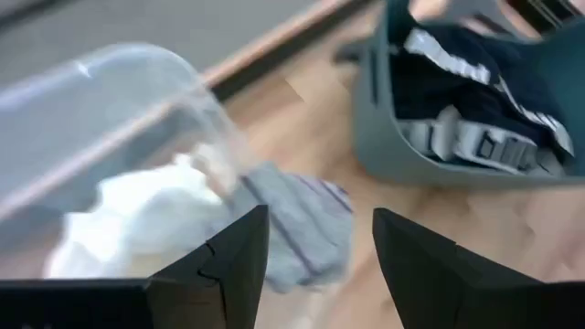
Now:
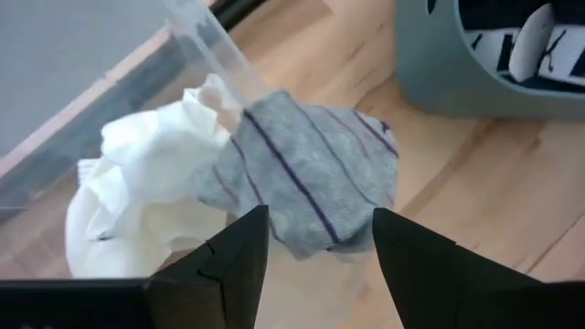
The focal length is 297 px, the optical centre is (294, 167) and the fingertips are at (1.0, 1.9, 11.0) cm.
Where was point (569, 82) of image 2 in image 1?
[475, 162]
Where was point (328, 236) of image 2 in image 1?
[304, 269]
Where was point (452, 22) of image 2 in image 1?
[387, 114]
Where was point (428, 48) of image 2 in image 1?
[374, 131]
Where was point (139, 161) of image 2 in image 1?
[136, 213]
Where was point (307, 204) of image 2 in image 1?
[287, 246]
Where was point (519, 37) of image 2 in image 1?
[438, 127]
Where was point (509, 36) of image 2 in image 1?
[431, 126]
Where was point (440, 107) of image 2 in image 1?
[388, 177]
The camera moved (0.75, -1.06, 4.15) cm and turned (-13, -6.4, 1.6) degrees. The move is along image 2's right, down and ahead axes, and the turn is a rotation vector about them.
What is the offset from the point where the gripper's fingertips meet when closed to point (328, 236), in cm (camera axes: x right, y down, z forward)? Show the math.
In image 1: (304, 269)
Lens distortion: small
With the camera's turn undone = (304, 269) rotated by (13, 6.4, -1.6) degrees = (338, 198)
Shift in y = 198 − 236 = -38 px
Pixels from centre = 198 − 167 = 31 px
Depth = (focal length × move down − pixels from centre × move ahead) / shift = (297 × (-1.06) − 31 × 4.15) / (-38) = (-314.82 − 128.65) / (-38) = -443.47 / (-38) = 11.7 cm
Right of the camera = (x − centre x) × depth / focal length = (328 − 294) × 11.7 / 297 = 1.3 cm
Down from the camera = (y − centre y) × depth / focal length = (236 − 167) × 11.7 / 297 = 2.7 cm
From the fingertips = (right, down, depth) − fingertips = (1.3, 2.7, 11.7) − (1.0, 1.9, 11.0) = (0.3, 0.8, 0.7) cm
Between the fingers? maybe
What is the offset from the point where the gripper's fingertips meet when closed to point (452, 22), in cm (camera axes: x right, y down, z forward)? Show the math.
In image 1: (387, 114)
Lens distortion: small
With the camera's turn undone = (387, 114) rotated by (13, 6.4, -1.6) degrees = (431, 32)
Shift in x = 431 − 452 = -21 px
Pixels from centre = 431 − 294 = 137 px
Depth = (focal length × move right − pixels from centre × move ahead) / shift = (297 × 0.75 − 137 × 4.15) / (-21) = (222.75 − 568.55) / (-21) = -345.8 / (-21) = 16.5 cm
Right of the camera = (x − centre x) × depth / focal length = (452 − 294) × 16.5 / 297 = 8.8 cm
Down from the camera = (y − centre y) × depth / focal length = (22 − 167) × 16.5 / 297 = -8.1 cm
From the fingertips = (right, down, depth) − fingertips = (8.8, -8.1, 16.5) − (1.0, 1.9, 11.0) = (7.8, -10.0, 5.5) cm
Between the fingers? no
